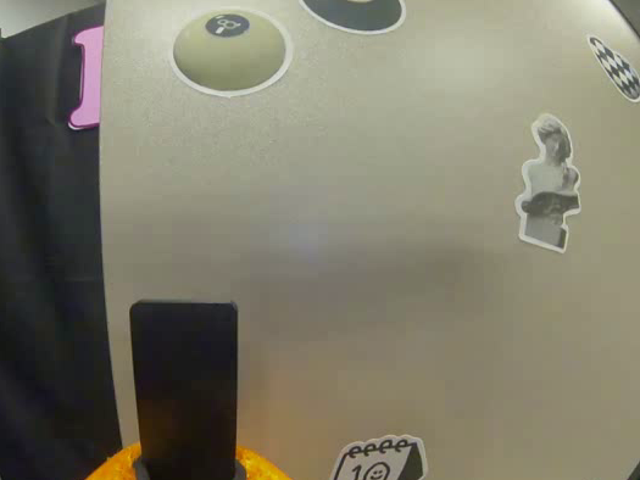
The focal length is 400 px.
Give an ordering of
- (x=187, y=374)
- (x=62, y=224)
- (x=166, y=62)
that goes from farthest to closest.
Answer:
(x=62, y=224)
(x=166, y=62)
(x=187, y=374)

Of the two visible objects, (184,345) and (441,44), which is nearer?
(184,345)

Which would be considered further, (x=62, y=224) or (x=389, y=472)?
(x=62, y=224)

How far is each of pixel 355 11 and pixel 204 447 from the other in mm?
176

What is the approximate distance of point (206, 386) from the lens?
0.087m

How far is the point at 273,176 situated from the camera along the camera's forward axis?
0.124m

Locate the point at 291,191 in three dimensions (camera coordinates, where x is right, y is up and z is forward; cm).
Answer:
(-0.8, 1.7, 12.5)

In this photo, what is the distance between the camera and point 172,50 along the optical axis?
12.1 centimetres

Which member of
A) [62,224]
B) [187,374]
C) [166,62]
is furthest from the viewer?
[62,224]

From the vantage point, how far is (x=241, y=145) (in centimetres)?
12.2

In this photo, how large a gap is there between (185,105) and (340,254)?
7.6 centimetres

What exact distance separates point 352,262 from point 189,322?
60 mm

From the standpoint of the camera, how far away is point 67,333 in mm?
369

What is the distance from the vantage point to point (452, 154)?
134 millimetres

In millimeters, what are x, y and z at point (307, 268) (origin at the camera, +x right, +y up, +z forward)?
(-4, -10, 127)

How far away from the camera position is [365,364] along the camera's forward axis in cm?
13.1

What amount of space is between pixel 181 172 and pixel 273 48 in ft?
0.203

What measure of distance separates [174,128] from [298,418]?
0.123m

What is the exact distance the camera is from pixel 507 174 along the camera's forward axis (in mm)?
139

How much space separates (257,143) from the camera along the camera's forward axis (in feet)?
0.404

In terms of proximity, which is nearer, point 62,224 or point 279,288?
point 279,288

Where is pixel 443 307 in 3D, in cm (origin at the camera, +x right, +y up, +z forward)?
(4.5, -2.5, 13.4)

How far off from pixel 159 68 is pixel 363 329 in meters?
0.125
